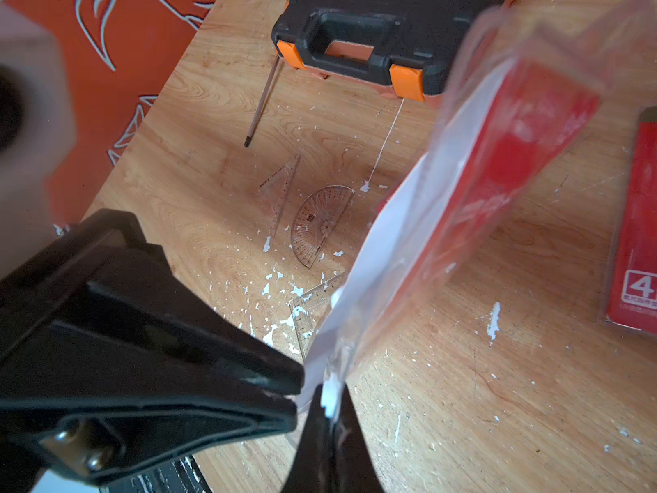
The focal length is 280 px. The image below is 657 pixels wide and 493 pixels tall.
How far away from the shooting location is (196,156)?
477 millimetres

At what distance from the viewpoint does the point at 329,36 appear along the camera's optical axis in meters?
0.351

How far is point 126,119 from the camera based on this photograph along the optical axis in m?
0.625

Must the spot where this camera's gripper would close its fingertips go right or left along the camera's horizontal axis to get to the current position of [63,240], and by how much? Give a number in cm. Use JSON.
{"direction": "left", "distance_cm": 9.6}

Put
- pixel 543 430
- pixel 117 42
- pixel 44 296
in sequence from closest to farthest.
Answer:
pixel 44 296
pixel 543 430
pixel 117 42

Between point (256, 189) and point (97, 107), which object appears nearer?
point (256, 189)

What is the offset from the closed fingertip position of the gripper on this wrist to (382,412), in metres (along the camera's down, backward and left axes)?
(0.087, -0.148, -0.046)

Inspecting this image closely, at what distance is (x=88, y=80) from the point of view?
55.6 centimetres

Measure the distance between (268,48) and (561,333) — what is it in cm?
53.7

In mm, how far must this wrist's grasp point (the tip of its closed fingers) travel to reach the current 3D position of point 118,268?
89

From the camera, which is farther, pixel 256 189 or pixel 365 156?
pixel 256 189

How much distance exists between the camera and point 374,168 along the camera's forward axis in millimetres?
314

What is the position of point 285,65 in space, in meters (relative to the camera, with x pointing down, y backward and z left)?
(-0.270, -0.436, 0.068)

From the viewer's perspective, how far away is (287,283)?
325 mm

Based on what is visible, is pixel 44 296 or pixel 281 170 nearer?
pixel 44 296

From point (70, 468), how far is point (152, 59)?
754 mm

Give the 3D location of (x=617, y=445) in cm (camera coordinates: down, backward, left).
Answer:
(12.0, -17.9, -18.6)

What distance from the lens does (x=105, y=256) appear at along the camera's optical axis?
0.103m

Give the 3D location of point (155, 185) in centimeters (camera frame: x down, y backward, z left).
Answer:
(-10.5, -51.0, 31.8)

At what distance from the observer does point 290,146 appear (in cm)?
38.2

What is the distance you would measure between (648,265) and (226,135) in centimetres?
50.9

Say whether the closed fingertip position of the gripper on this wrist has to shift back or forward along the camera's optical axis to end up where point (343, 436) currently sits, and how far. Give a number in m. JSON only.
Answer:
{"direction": "back", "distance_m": 0.024}

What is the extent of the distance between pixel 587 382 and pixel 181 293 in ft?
0.858

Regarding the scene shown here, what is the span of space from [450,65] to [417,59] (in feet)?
0.102

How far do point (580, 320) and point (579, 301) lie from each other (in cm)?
1.3

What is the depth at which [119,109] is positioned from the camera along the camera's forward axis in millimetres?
608

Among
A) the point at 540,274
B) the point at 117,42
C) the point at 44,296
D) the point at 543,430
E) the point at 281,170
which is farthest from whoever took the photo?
the point at 117,42
